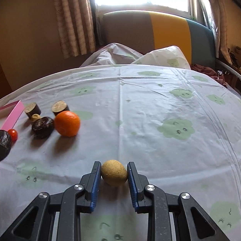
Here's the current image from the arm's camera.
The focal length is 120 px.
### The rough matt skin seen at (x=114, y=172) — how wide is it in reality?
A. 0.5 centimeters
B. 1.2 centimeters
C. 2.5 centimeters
C. 2.5 centimeters

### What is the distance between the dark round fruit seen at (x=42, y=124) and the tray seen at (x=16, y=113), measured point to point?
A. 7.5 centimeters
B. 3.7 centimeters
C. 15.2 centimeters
C. 15.2 centimeters

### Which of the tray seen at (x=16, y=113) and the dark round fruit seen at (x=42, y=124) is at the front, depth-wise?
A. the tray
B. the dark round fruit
B. the dark round fruit

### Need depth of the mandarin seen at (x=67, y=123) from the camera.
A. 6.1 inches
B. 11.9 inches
A. 6.1 inches

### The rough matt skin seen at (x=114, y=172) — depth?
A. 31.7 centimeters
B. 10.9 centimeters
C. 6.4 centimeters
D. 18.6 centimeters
B. 10.9 centimeters

